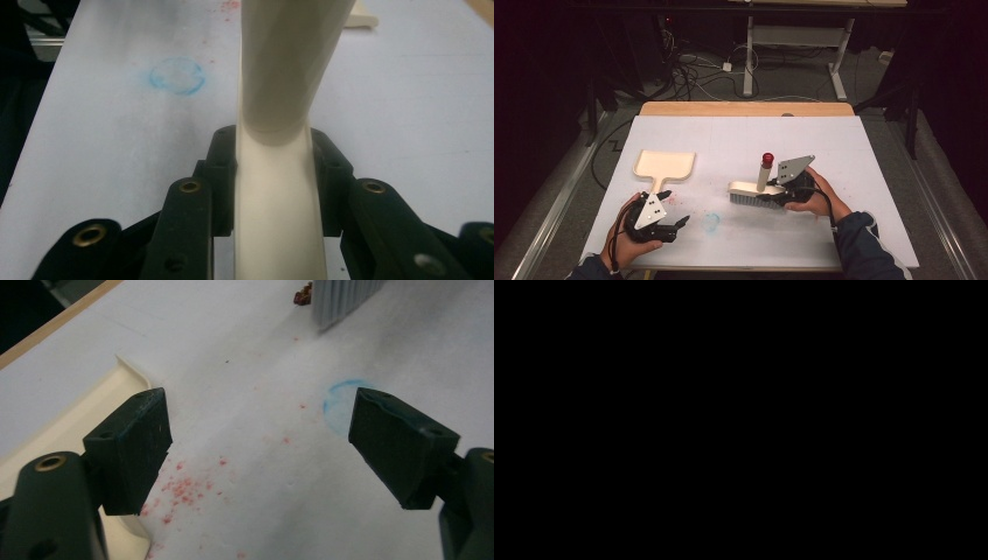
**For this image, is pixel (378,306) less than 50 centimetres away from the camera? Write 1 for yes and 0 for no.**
1

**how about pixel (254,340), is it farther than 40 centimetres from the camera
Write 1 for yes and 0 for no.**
0

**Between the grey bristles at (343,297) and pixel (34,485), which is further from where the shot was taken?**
the grey bristles at (343,297)

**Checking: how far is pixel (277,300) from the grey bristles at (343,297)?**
7.2 centimetres

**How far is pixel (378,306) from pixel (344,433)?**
13.0 centimetres

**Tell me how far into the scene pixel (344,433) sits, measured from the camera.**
16.3 centimetres

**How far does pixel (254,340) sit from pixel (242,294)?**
8.1 centimetres

